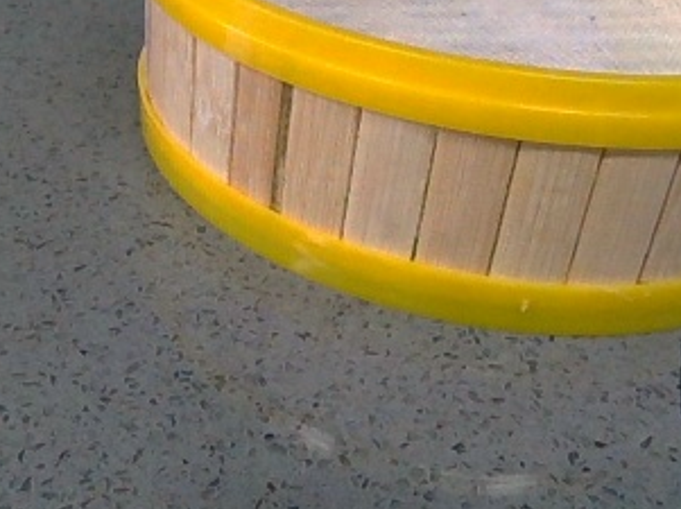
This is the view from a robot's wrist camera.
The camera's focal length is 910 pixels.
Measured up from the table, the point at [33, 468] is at 0 centimeters.
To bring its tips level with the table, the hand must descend 7 centimeters.
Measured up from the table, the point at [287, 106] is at 5 centimeters.
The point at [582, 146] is 5 centimeters above the table.
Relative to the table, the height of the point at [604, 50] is 3 centimeters.
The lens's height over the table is 14 centimeters.
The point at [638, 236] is 3 centimeters above the table.
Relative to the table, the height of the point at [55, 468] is 0 centimeters.
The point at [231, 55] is 5 centimeters above the table.
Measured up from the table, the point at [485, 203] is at 3 centimeters.
